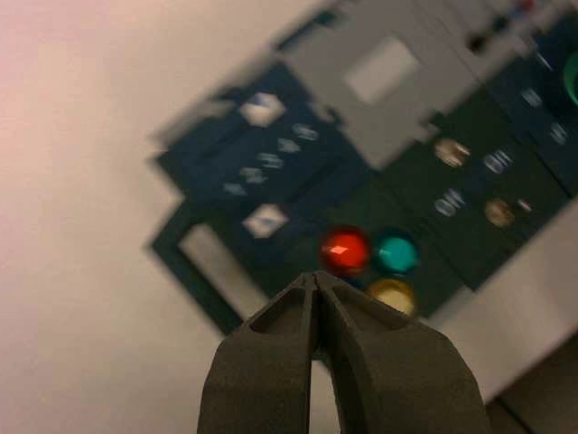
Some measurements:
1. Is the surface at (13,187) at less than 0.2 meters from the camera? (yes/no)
no
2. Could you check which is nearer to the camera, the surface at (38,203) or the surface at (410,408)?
the surface at (410,408)
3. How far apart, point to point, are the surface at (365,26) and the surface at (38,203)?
approximately 0.292 meters
